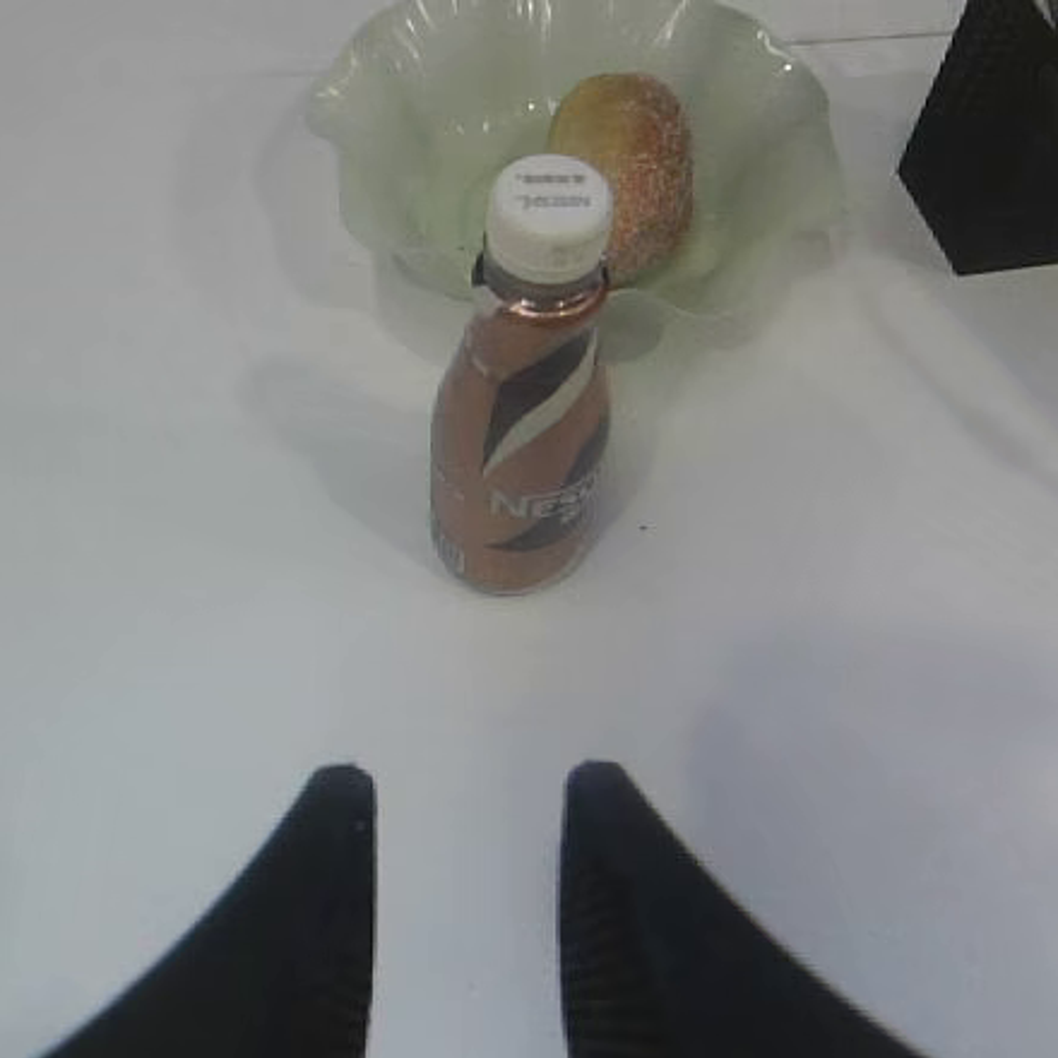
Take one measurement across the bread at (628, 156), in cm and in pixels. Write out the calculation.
Physical size: about 8.3 cm
Edges: (592, 78), (676, 259)
Size in pixels = sqrt((676 - 592)^2 + (259 - 78)^2) = 200 px
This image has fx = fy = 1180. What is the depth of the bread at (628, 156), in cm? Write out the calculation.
Distance = focal length * physical size / size in pixels = 1180 * 8.3 / 200 = 49.0 cm
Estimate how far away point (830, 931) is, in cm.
36.5
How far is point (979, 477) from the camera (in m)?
0.46
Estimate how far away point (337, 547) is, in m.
0.44
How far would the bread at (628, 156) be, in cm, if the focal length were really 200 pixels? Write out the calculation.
Distance = focal length * physical size / size in pixels = 200 * 8.3 / 200 = 8.3 cm
